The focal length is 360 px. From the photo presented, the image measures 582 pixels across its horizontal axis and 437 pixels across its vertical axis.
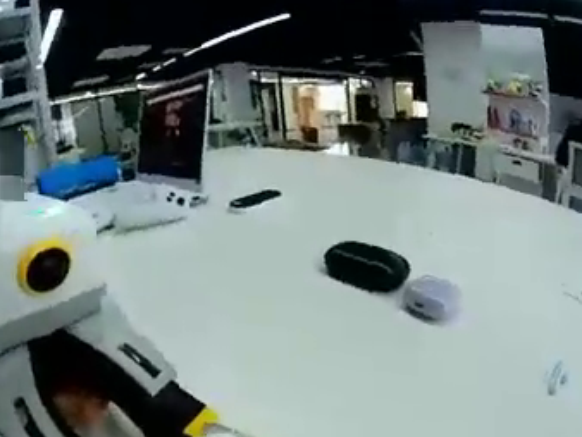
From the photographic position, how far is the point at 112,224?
56.2 centimetres

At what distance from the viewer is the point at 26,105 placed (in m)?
1.718

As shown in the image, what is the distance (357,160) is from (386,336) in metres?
0.934

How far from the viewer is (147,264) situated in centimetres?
41.5

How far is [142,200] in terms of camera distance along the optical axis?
571 millimetres

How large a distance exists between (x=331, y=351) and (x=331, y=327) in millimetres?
31

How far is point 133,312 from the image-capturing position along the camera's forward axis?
30.7 cm

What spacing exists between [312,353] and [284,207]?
0.397m

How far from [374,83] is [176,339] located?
622.1 centimetres

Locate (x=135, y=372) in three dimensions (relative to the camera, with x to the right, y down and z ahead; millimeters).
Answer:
(-74, 73, 152)

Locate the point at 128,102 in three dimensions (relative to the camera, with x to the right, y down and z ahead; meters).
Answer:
(-2.543, -2.029, 5.373)

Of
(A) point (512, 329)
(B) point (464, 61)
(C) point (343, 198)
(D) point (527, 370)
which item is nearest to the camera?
(D) point (527, 370)

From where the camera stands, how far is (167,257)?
0.432 metres

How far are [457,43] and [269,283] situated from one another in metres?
5.407

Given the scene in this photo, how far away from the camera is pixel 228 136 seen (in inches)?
225.80

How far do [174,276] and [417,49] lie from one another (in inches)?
229.55

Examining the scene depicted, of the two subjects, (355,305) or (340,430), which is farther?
(355,305)

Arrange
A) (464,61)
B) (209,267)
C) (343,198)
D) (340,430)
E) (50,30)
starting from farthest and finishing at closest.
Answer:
(464,61) → (50,30) → (343,198) → (209,267) → (340,430)

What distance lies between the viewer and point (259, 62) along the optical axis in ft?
19.186

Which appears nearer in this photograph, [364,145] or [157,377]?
[157,377]

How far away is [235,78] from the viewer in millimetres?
5601

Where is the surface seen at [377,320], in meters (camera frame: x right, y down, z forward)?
(0.076, 0.083, 0.294)

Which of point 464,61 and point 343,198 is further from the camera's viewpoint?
point 464,61
